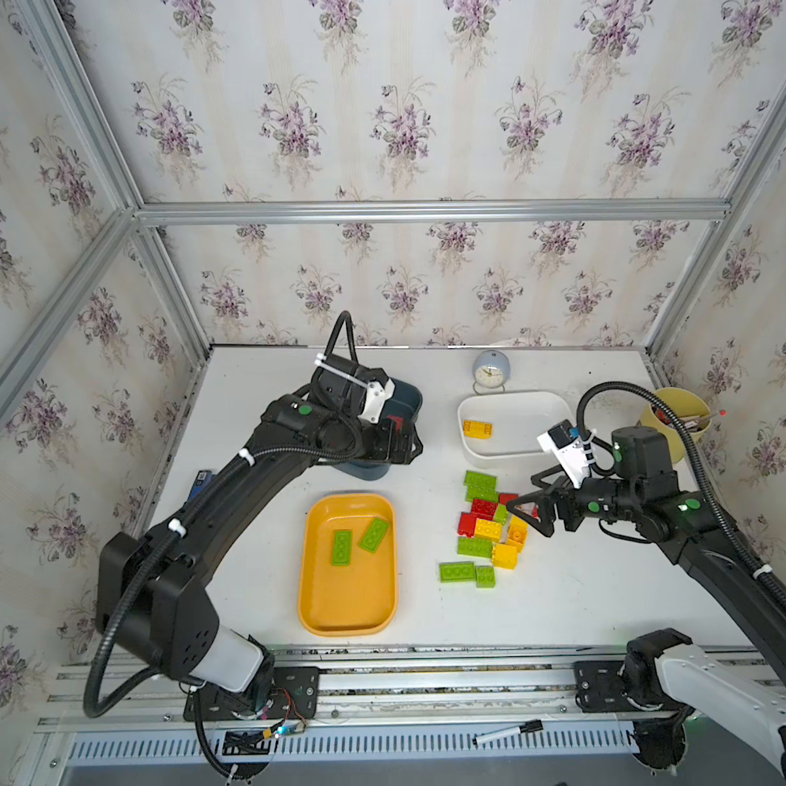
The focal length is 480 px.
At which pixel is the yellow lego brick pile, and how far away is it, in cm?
(504, 556), 86.5 cm
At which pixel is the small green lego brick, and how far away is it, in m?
(486, 576), 0.852 m
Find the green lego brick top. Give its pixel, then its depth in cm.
(477, 486), 98.0 cm
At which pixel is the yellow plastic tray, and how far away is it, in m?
(349, 546), 0.908 m
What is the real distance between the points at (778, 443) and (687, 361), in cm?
34.3
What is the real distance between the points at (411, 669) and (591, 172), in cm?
99.0
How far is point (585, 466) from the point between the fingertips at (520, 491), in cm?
11.9
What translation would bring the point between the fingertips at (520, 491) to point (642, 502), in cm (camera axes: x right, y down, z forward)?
12.0, -1.8, -15.9
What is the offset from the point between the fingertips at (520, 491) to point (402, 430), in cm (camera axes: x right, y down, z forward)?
-18.7, -9.9, -3.3
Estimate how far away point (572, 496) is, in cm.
67.4
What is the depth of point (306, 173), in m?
0.98
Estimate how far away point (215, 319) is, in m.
1.22
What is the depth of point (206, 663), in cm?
52.0
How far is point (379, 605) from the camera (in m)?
0.83
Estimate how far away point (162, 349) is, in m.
1.10
